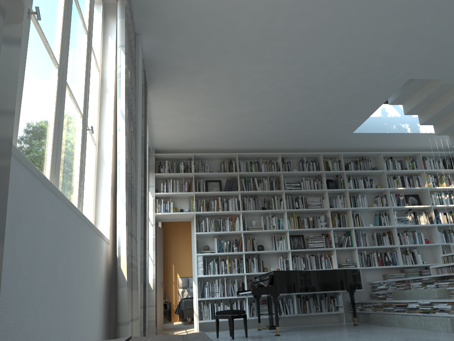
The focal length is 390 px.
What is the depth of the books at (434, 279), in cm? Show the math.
Edge pixels: (422, 280), (443, 278)
Actual size ~ 30.8 cm
Size in the image = sqrt((443 - 422)**2 + (280 - 278)**2) = 21 px
Depth = focal length * actual size / size in the image = 390 * 30.8 / 21 = 572.0 cm
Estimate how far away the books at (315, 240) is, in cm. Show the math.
Edge pixels: (306, 240), (323, 240)
Actual size ~ 31.7 cm
Size in the image = 323 - 306 = 17 px
Depth = focal length * actual size / size in the image = 390 * 31.7 / 17 = 727.2 cm
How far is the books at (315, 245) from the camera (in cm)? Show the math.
Edge pixels: (306, 245), (324, 245)
Actual size ~ 32.8 cm
Size in the image = 324 - 306 = 18 px
Depth = focal length * actual size / size in the image = 390 * 32.8 / 18 = 710.7 cm
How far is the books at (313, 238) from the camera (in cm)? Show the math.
Edge pixels: (306, 238), (323, 237)
Actual size ~ 32.1 cm
Size in the image = sqrt((323 - 306)**2 + (238 - 237)**2) = 17 px
Depth = focal length * actual size / size in the image = 390 * 32.1 / 17 = 736.4 cm
